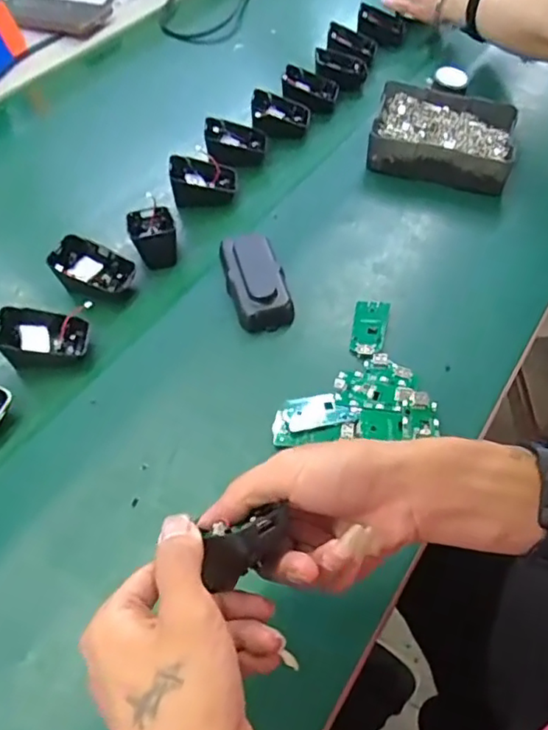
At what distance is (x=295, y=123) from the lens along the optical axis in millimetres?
717

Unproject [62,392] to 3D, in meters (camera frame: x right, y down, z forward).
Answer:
(-0.175, 0.025, 0.518)

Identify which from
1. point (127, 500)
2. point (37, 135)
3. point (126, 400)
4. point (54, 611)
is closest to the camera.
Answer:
point (54, 611)

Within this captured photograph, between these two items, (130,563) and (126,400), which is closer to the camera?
(130,563)

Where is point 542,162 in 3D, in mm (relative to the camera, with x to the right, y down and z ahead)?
(384, -290, 801)

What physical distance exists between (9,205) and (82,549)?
0.634 metres

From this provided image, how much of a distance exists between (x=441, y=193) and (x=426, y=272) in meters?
0.117

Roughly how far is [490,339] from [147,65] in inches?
25.89

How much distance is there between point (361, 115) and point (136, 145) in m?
0.389

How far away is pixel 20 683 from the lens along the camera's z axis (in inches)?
14.89

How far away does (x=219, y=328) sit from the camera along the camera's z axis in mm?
533

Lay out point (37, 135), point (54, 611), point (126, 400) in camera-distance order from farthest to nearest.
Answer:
point (37, 135) → point (126, 400) → point (54, 611)

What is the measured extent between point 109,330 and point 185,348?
8.2cm

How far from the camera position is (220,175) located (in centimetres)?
65.5

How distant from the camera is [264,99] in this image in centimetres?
71.4

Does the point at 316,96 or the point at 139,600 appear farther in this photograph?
the point at 316,96

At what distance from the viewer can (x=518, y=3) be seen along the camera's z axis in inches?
27.07

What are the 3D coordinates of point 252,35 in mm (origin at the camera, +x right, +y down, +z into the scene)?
(-27, -481, 884)

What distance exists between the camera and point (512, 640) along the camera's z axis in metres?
0.599

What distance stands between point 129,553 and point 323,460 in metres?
0.191

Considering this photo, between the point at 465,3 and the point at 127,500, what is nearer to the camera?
the point at 127,500

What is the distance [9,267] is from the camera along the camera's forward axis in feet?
2.850

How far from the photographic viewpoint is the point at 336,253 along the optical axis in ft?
1.933
